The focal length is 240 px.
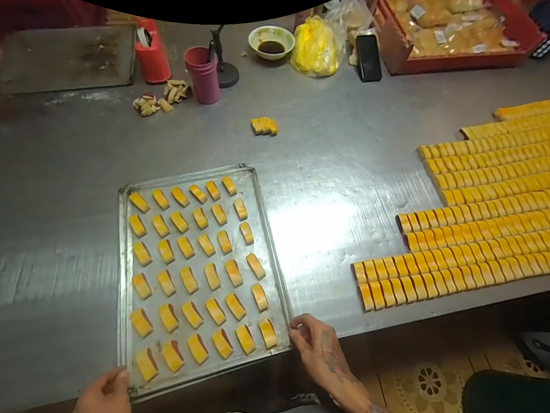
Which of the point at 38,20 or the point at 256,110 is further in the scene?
the point at 38,20

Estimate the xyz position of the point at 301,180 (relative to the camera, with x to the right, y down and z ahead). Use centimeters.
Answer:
(7.8, -7.7, 69.8)

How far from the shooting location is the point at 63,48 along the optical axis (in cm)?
84.4

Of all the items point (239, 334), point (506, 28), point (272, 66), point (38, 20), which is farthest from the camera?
point (38, 20)

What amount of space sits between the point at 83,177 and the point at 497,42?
1490mm

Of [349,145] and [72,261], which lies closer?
[72,261]

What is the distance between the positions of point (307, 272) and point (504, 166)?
2.211 ft

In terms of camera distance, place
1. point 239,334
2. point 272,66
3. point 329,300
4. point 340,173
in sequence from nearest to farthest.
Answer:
point 239,334 → point 329,300 → point 340,173 → point 272,66

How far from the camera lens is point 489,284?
1.906 ft

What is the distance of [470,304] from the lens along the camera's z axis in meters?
0.57

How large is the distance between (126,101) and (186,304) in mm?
679

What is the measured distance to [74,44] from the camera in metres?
0.86

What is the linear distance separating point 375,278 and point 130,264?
572mm

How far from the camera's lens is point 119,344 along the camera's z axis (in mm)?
493

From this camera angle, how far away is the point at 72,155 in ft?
2.27

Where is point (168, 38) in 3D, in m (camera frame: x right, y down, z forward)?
(-0.397, -0.627, 0.896)

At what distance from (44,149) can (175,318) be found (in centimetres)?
62.6

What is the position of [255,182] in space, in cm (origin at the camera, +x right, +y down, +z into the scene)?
(-5.4, -6.7, 65.7)

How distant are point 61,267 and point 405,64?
118.6cm

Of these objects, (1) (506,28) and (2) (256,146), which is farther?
(1) (506,28)

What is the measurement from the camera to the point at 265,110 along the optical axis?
0.78 meters

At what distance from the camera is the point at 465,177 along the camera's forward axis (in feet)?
2.27

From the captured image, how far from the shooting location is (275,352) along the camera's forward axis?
0.49m
